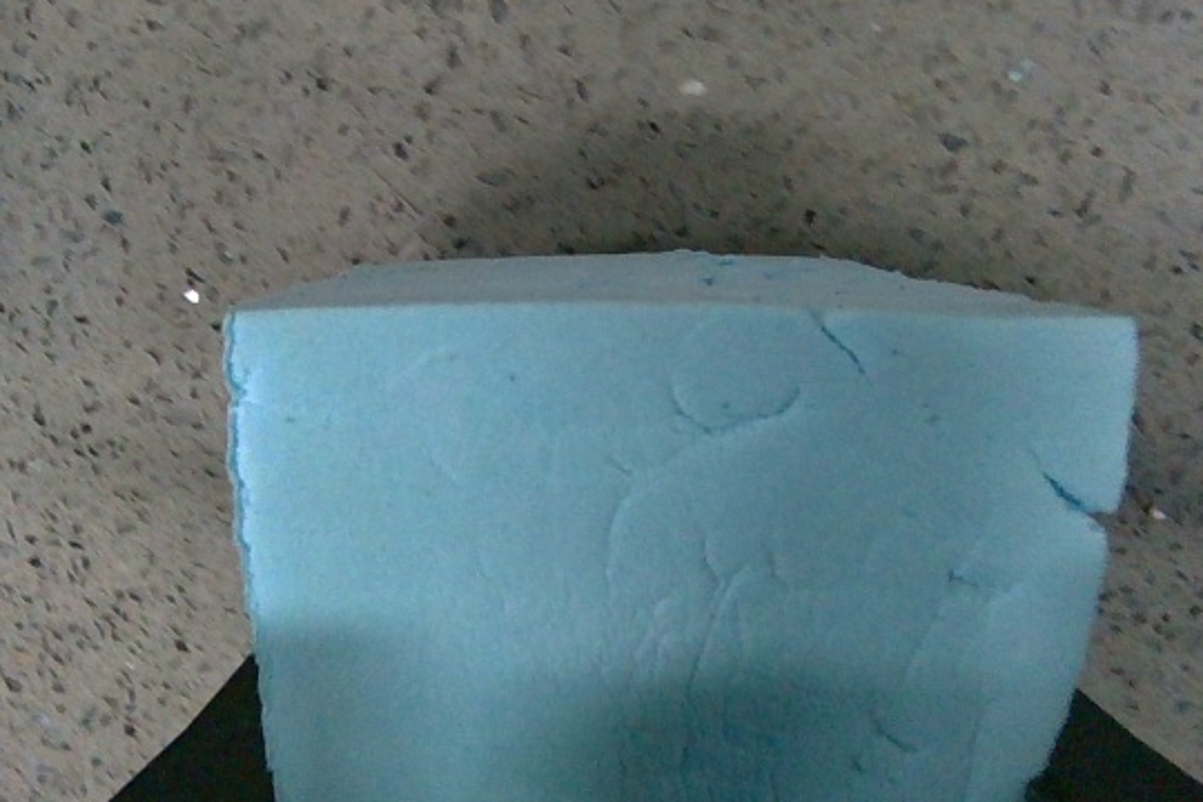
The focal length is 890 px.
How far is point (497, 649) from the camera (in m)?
0.06
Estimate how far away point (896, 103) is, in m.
0.12
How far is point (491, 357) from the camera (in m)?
0.06
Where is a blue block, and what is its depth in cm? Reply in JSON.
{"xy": [682, 551], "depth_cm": 5.9}
